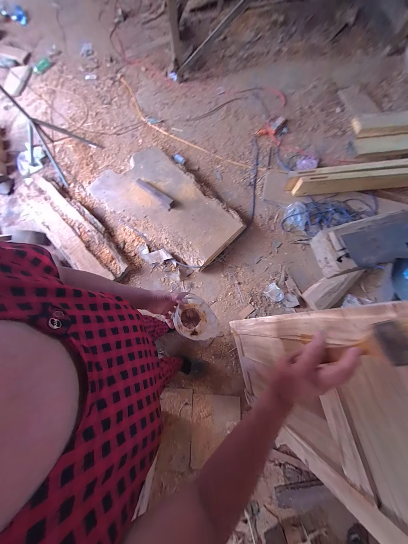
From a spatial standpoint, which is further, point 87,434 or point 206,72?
point 206,72

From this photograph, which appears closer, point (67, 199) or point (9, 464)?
point (9, 464)

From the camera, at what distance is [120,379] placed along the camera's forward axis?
0.763 ft

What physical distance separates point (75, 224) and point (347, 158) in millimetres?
2317

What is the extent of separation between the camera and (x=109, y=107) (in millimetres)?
1919

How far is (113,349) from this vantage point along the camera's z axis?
9.67 inches

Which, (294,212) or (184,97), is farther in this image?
(184,97)

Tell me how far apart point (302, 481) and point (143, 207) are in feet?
6.139

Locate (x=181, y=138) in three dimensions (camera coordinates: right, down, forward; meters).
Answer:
(-0.206, -1.221, 1.653)

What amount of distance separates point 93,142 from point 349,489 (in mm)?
2544

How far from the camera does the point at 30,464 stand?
13.4 cm

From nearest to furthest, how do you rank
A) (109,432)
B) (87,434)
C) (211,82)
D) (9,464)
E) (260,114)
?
(9,464), (87,434), (109,432), (260,114), (211,82)

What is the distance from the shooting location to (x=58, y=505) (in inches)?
5.30

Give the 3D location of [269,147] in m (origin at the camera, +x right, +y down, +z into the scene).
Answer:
(0.567, -1.075, 1.559)

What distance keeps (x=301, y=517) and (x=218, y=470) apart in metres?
1.270

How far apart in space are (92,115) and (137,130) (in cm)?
60.8

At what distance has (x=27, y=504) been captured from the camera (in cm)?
12.2

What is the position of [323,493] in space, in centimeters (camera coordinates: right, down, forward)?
(55.3, 103.2, 83.9)

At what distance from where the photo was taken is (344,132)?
1612mm

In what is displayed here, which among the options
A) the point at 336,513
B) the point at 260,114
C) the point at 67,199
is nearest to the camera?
the point at 336,513

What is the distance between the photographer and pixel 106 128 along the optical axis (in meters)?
1.764

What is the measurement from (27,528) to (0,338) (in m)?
0.131

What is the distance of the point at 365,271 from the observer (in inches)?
47.37
